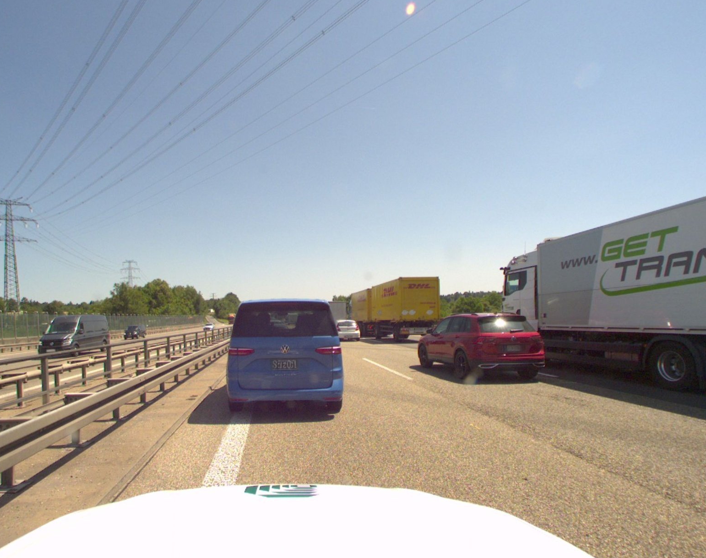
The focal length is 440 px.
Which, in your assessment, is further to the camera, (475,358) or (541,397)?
(475,358)

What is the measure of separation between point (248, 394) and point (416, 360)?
10663mm

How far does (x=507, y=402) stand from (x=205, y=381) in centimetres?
639

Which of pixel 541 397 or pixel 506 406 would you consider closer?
pixel 506 406

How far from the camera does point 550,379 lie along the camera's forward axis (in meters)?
11.6

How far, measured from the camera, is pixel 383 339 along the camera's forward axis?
32359 millimetres

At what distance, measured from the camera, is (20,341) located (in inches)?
1420

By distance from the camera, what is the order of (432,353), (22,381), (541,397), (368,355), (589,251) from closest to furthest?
(22,381) → (541,397) → (589,251) → (432,353) → (368,355)

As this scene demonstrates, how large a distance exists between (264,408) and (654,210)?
353 inches

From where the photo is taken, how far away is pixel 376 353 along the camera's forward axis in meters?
19.8

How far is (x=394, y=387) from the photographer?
385 inches

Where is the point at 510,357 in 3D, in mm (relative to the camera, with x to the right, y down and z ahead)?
(3489, 1814, 10848)

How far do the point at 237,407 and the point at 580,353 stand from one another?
10.1 m

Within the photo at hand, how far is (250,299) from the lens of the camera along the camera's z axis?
7182mm

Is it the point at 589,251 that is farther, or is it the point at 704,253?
the point at 589,251

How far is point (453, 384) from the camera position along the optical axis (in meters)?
10.5

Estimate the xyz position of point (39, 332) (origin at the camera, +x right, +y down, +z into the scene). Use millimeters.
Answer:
(-31454, 5127, 39573)

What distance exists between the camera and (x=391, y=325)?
32.9m

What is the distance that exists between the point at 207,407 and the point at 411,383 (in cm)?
491

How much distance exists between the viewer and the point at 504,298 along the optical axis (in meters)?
16.1

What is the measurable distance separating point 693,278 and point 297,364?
7.79 m

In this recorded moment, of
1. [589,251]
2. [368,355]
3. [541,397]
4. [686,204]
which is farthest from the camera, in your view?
[368,355]

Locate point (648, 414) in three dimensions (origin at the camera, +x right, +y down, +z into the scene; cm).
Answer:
(438, 207, 751)
